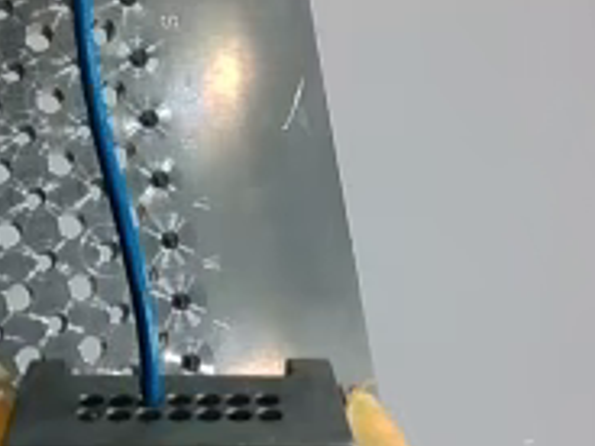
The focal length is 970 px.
Operator: Which one is deeper in the image, the point at x=512, y=340 or the point at x=98, y=344? Tell me briefly.
Robot: It's the point at x=512, y=340.
Operator: How far back from the lens is the point at x=182, y=289? I need it in millimeters. Tell me briefly.
Robot: I'd estimate 309 mm.
Operator: How far apart are the point at x=202, y=92 and the point at x=98, y=344 in real space, point to point? I need it in millimeters. Tell me briefly.
Robot: Somewhere around 89 mm.
Operator: Is the separation between the point at x=202, y=92 and the camera under 200 mm?
Robot: No.
Operator: The point at x=376, y=156 is how far from the camera? I need it in millimeters. Tell me briefly.
Robot: Close to 348 mm.
Operator: Depth estimate for the point at x=334, y=231, please. I need it in millimeters. Tell me briefly.
Robot: The camera is 330 mm from the point at x=334, y=231.
Operator: Distance from camera to the point at x=211, y=334: does it exceed 100 mm?
Robot: Yes.
